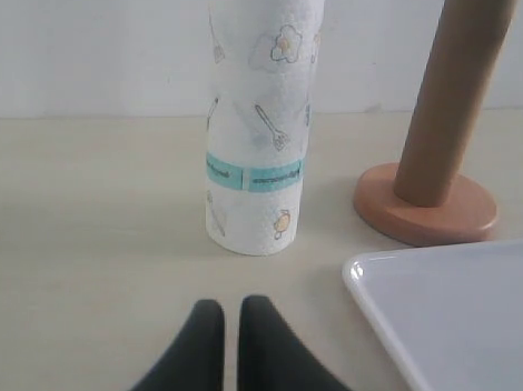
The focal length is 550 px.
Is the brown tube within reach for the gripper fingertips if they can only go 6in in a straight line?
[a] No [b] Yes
a
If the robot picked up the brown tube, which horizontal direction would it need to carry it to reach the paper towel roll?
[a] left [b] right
a
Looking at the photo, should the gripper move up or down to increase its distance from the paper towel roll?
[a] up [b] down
b
